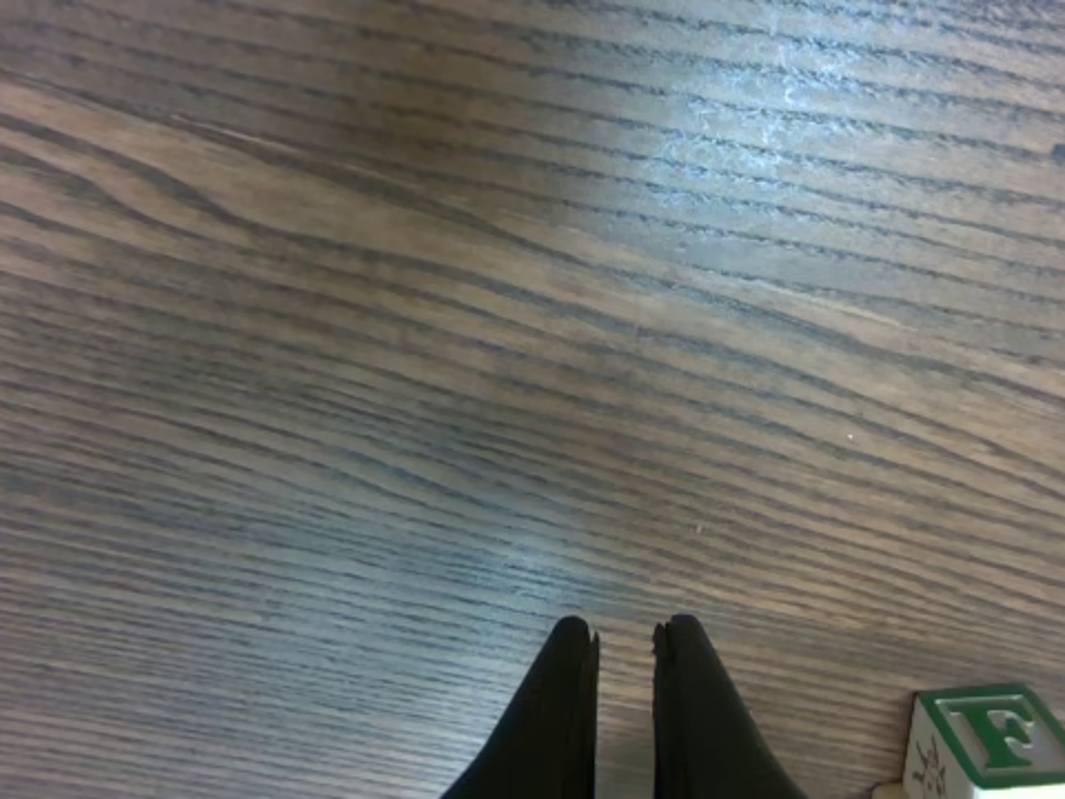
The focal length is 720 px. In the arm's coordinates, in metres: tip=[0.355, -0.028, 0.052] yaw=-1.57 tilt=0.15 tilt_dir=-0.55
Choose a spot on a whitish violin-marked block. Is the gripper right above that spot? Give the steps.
Whitish violin-marked block: pixel (992, 751)
Spot straight below the gripper: (591, 470)
Offset right in the image ~ 0.091 m
Offset up in the image ~ -0.064 m
Image right, in the arm's axes = (cos(yaw), sin(yaw)) = (cos(-1.57), sin(-1.57)) = (0.001, -1.000)
Image up, in the arm's axes = (-sin(yaw), cos(yaw)) = (1.000, 0.001)
Move = offset right * image right + offset up * image up = 0.091 * (0.001, -1.000) + (-0.064) * (1.000, 0.001) = (-0.064, -0.091) m
New position = tip + move = (0.355, -0.028) + (-0.064, -0.091) = (0.291, -0.119) m
Distance to move = sqrt((-0.064)**2 + (-0.091)**2) = 0.111 m
Lined up (within 0.02 m)? 0.111 >= 0.02, so no
